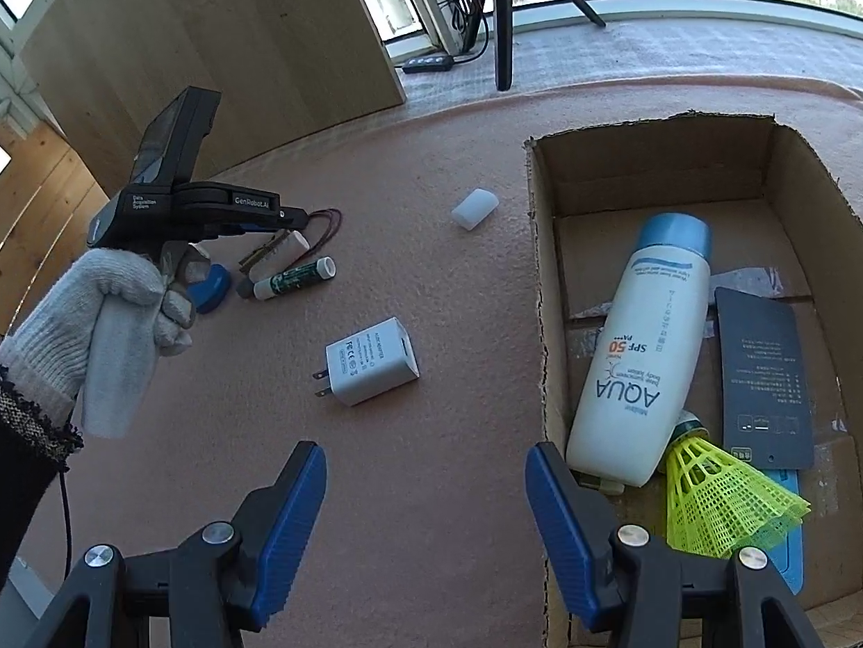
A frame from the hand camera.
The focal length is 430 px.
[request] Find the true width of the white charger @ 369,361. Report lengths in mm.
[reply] The white charger @ 369,361: about 52 mm.
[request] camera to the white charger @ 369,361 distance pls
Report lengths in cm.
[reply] 23.5 cm from the camera.
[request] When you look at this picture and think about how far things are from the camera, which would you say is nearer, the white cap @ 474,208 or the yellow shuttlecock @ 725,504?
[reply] The yellow shuttlecock is nearer the lens.
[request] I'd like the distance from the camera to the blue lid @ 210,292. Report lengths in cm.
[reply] Depth: 35.2 cm.
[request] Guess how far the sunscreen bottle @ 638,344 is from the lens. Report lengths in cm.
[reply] It's 16.4 cm away.
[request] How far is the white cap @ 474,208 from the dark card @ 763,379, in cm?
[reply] That's roughly 20.7 cm.
